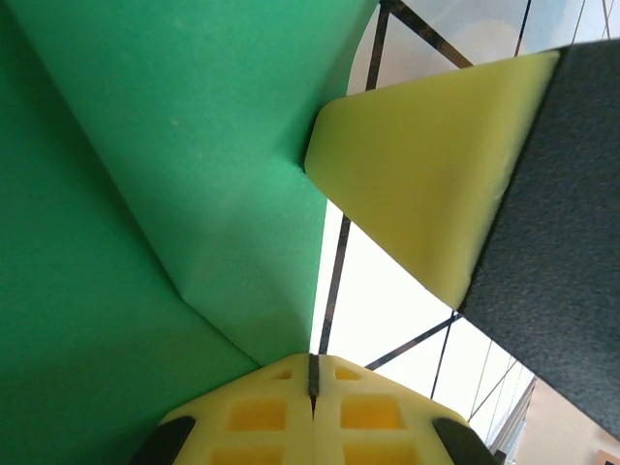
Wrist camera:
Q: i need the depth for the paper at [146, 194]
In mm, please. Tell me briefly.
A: Seen from the camera, the paper at [146, 194] lies at a depth of 53 millimetres.
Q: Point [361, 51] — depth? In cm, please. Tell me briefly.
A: Point [361, 51] appears at a camera distance of 8.2 centimetres.
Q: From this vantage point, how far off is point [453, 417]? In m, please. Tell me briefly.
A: Point [453, 417] is at a depth of 0.064 metres.
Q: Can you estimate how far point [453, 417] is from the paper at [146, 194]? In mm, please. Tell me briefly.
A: Taking depth into account, the paper at [146, 194] and point [453, 417] are 60 millimetres apart.
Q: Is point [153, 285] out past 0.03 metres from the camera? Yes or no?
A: Yes.
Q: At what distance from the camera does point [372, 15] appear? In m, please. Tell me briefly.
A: In this image, the depth of point [372, 15] is roughly 0.082 metres.
